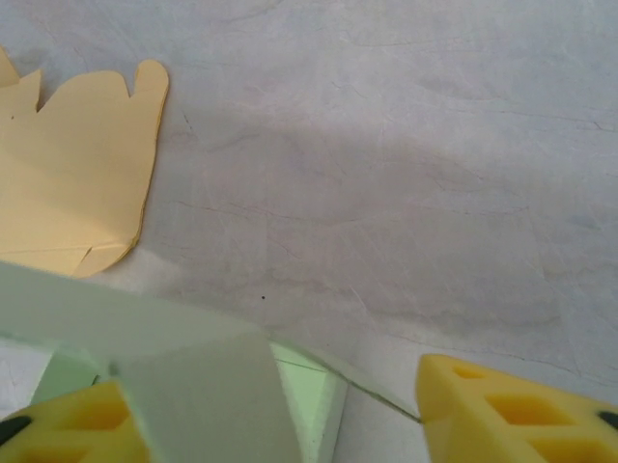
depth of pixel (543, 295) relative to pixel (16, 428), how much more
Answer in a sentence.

It's 4.9 in farther away.

